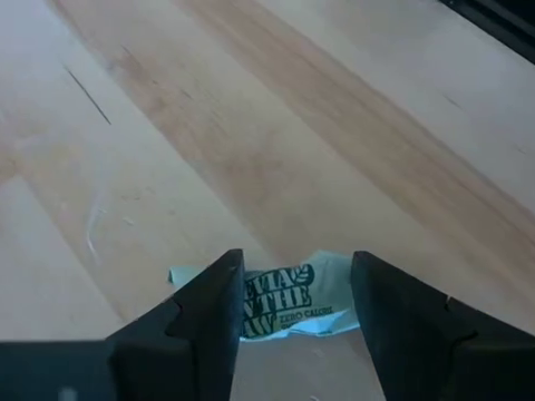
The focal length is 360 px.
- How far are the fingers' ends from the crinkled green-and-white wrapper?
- 1.2 centimeters
